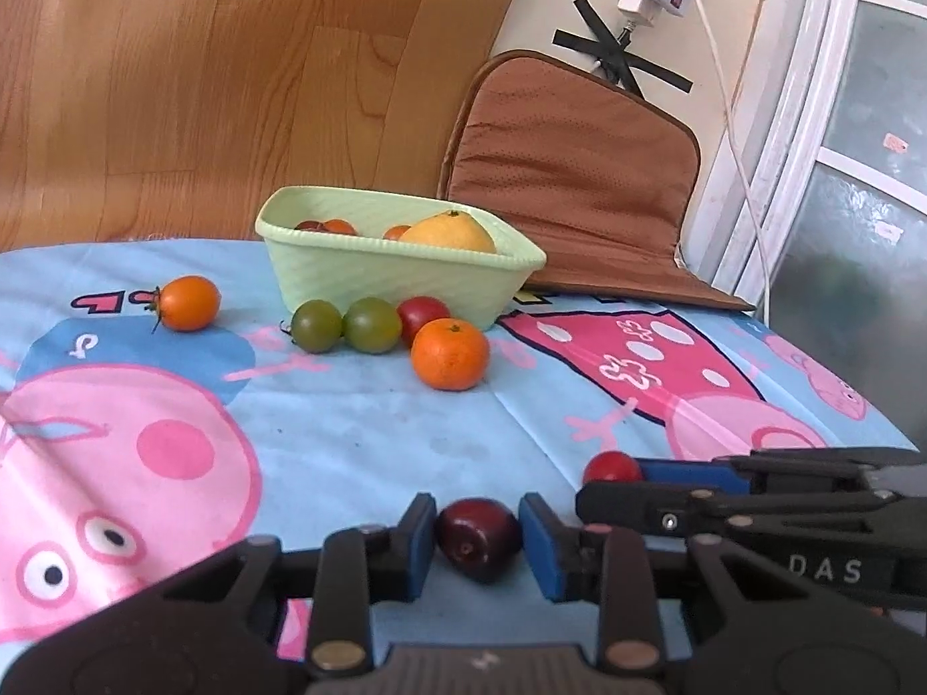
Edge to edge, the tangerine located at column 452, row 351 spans 37 mm.
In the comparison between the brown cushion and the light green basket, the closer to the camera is the light green basket.
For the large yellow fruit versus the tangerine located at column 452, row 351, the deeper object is the large yellow fruit.
